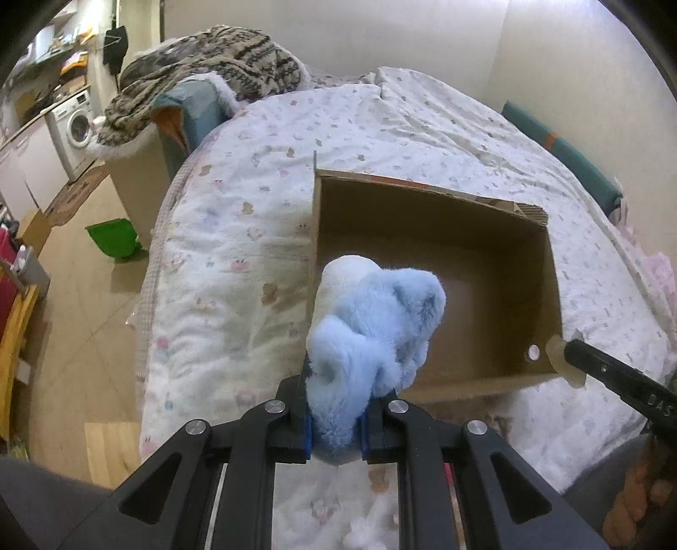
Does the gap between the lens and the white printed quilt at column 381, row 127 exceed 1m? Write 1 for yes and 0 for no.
0
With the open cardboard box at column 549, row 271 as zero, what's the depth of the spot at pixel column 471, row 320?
0.069m.
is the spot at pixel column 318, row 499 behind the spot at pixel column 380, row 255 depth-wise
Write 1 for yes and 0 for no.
0
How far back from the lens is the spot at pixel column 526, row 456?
0.197m.
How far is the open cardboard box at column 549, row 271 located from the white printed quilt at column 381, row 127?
0.680m.
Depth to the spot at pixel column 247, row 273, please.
0.310m.
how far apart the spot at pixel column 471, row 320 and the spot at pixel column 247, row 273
0.289m.
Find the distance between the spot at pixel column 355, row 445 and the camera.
0.076m.
